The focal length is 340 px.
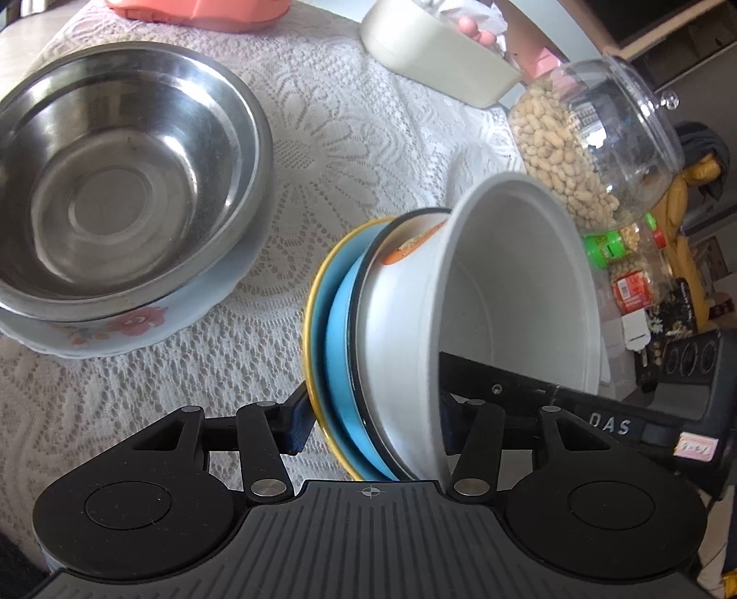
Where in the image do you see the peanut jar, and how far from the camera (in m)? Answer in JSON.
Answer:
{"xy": [599, 138], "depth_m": 0.356}

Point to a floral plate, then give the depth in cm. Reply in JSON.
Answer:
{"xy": [137, 322], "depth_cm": 11.0}

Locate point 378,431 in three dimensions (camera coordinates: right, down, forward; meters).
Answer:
(0.002, 0.037, 0.097)

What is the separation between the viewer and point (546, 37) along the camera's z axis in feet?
4.376

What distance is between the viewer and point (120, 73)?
129 mm

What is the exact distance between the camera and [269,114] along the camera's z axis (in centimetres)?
24.2

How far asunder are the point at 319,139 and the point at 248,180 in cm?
13.8

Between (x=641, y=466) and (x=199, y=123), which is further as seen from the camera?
(x=199, y=123)

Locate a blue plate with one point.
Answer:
(338, 332)

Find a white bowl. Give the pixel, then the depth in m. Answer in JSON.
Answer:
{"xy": [515, 295], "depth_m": 0.170}

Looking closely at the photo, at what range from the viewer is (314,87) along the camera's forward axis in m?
0.285

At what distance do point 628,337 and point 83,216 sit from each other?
2.613 ft

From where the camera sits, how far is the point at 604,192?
37.7 centimetres

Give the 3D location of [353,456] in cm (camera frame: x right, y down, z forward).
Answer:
(-0.6, 5.1, 10.8)

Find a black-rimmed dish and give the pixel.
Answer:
[368,322]

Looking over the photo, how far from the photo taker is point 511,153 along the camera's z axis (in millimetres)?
422

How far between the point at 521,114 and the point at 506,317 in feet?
1.313

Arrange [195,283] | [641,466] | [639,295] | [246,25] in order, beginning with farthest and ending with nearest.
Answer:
1. [639,295]
2. [246,25]
3. [195,283]
4. [641,466]

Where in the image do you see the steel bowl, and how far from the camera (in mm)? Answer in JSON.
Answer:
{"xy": [124, 175], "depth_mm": 158}

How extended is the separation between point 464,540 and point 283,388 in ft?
0.497

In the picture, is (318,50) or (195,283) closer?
(195,283)

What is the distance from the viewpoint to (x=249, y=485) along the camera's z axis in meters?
0.061

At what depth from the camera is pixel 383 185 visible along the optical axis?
0.931ft
